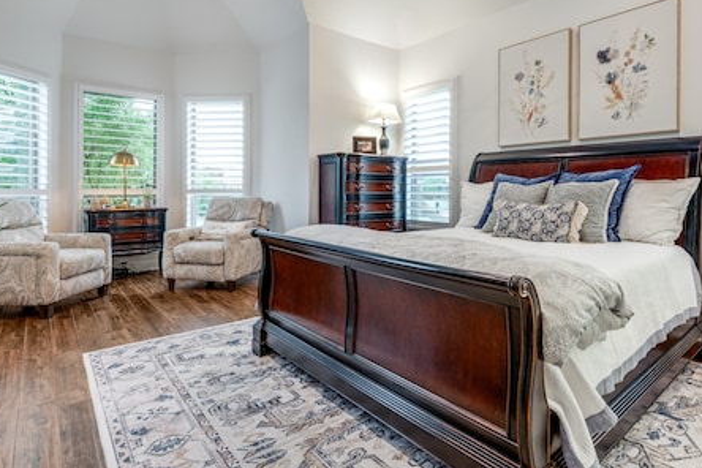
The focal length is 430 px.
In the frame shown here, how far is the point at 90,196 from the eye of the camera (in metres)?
5.88

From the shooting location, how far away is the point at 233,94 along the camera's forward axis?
605 cm

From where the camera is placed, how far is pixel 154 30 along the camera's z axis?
19.2ft

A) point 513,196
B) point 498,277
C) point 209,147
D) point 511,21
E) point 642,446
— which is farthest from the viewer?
point 209,147

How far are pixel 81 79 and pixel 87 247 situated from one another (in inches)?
90.4

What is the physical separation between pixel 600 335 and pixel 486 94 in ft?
11.4

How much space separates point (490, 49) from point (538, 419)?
3.96 m

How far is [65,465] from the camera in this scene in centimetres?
202

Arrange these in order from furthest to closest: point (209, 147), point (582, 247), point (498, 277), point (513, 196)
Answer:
point (209, 147), point (513, 196), point (582, 247), point (498, 277)

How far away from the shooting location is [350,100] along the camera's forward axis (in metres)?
5.12

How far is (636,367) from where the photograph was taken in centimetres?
189

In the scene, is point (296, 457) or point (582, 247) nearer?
point (296, 457)

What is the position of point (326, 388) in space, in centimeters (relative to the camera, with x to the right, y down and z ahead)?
(-12, 86, 255)

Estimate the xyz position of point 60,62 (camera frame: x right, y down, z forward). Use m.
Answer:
(-3.43, -2.09, 5.52)

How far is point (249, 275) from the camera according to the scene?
5.65 m

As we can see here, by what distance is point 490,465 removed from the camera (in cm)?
148

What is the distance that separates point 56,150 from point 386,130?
13.0 feet

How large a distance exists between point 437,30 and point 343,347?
13.2 feet

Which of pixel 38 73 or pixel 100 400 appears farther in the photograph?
pixel 38 73

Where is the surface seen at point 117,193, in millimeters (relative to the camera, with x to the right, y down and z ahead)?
(-2979, -558, 6038)

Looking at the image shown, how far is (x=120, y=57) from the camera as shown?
232 inches

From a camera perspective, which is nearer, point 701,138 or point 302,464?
point 302,464

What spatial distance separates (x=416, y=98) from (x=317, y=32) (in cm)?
140
